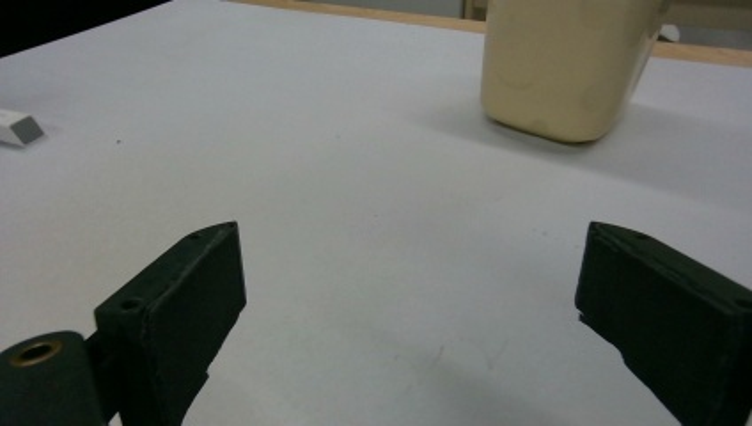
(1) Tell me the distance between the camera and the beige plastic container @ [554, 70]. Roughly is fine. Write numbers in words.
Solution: twenty-one centimetres
